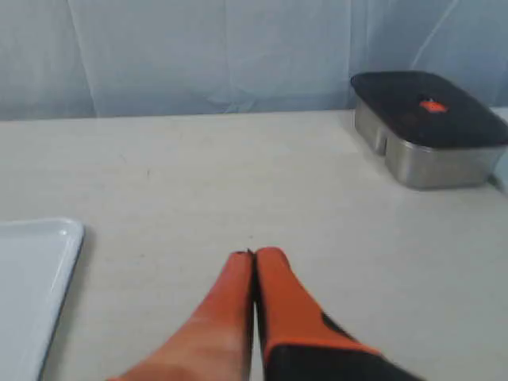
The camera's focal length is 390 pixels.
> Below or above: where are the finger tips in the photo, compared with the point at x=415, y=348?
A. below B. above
B.
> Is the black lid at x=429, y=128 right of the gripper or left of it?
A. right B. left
A.
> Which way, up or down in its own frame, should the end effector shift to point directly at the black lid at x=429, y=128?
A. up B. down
B.
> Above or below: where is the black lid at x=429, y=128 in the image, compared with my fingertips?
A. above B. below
A.
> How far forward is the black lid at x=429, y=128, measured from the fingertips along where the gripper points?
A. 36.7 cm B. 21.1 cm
A.
